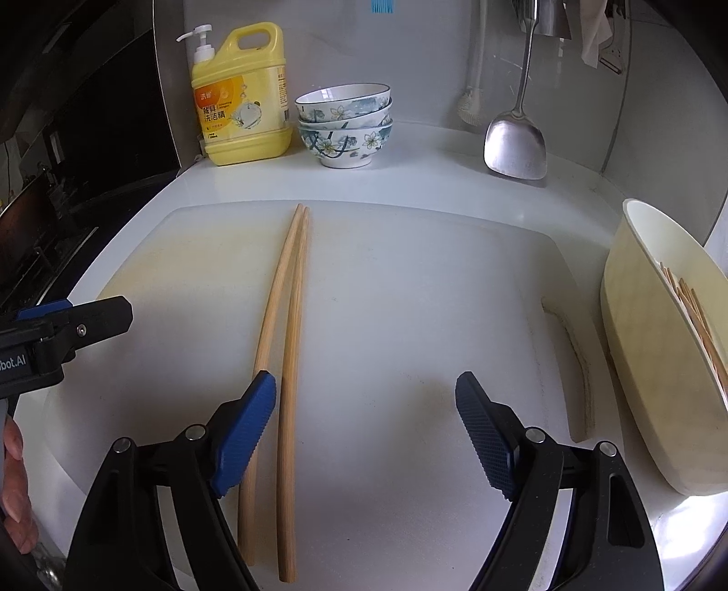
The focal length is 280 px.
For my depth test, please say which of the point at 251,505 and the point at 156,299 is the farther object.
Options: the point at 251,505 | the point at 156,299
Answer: the point at 156,299
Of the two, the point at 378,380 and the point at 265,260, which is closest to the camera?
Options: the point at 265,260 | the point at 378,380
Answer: the point at 378,380
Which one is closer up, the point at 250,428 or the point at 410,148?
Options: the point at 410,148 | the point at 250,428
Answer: the point at 250,428
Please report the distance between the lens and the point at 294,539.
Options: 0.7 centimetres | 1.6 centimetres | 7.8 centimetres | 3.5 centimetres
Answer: 7.8 centimetres
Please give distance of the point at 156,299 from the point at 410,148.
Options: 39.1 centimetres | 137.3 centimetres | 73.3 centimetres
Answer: 39.1 centimetres
